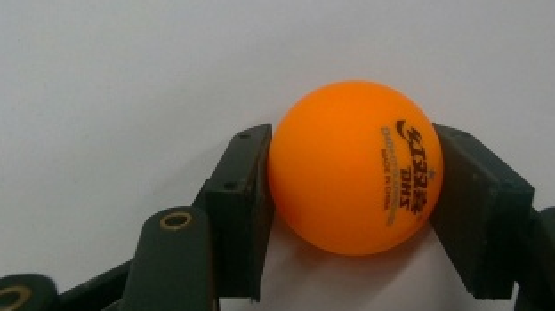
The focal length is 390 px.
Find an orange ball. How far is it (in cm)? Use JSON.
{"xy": [354, 157], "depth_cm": 7.8}
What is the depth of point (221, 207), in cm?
7.4
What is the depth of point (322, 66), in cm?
13.3
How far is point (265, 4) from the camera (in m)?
0.148
